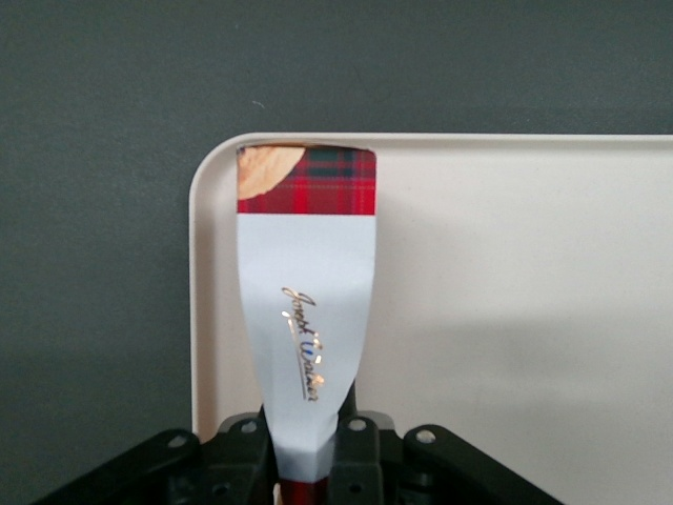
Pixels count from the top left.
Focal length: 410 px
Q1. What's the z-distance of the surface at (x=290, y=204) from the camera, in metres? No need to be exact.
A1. about 0.11 metres

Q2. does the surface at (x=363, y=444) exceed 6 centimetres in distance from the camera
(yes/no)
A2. yes

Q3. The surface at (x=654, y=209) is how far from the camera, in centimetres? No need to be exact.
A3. about 21 centimetres

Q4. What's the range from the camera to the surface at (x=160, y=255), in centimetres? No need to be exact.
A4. about 20 centimetres

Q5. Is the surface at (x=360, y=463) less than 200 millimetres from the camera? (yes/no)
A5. yes

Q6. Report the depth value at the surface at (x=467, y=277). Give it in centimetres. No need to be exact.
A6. about 21 centimetres

